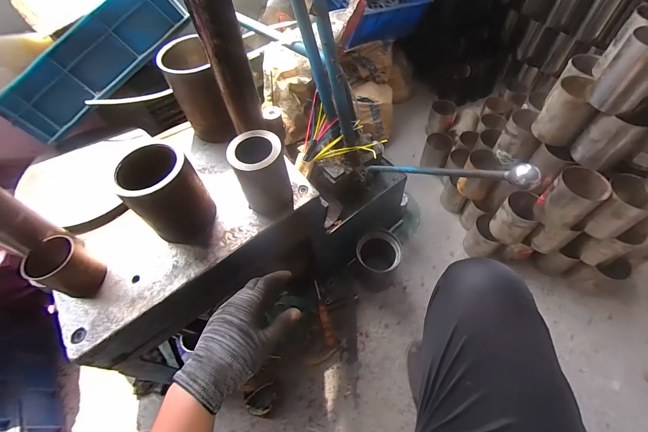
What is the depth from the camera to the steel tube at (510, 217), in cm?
82.2
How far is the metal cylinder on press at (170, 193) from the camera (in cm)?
51.6
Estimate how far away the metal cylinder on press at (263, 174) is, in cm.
55.2
